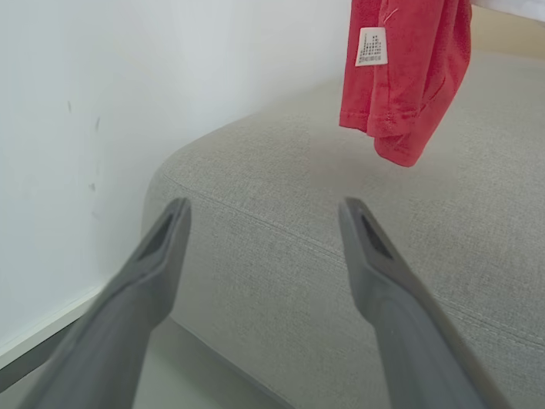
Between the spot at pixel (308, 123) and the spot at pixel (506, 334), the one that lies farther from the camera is the spot at pixel (308, 123).
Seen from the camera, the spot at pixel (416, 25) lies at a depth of 0.30 m.
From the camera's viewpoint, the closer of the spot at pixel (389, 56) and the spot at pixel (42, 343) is the spot at pixel (389, 56).
